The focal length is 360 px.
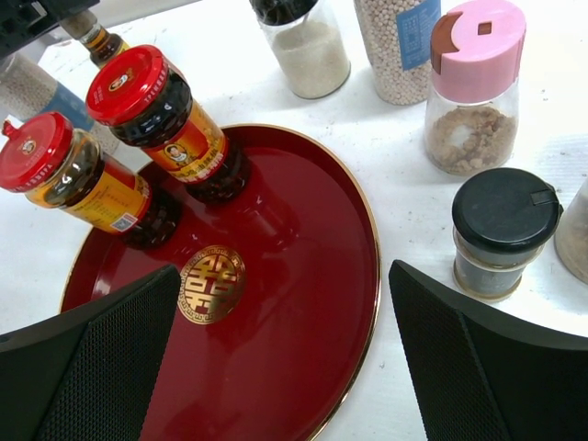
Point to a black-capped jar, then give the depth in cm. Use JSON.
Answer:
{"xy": [503, 230], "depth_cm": 15.0}

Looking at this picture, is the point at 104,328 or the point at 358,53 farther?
the point at 358,53

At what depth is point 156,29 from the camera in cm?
53.9

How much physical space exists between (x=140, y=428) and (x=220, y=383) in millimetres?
175

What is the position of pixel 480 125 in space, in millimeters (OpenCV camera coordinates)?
(117, -62, 228)

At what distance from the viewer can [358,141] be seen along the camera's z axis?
1.061 ft

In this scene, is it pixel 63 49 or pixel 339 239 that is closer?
pixel 339 239

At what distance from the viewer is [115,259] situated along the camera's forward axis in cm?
37.1

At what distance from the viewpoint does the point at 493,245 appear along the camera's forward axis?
15.1 cm

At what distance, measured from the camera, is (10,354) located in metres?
0.06

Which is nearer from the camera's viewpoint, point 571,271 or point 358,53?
point 571,271

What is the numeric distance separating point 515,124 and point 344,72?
0.17 meters

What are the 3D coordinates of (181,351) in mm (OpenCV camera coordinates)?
(-95, 106, 299)

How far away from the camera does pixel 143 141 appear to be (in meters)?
0.26

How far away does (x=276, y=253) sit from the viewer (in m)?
0.30

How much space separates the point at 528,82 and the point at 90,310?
1.108 ft

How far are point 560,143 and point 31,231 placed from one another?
564 mm

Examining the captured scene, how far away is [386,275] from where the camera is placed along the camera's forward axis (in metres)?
0.27
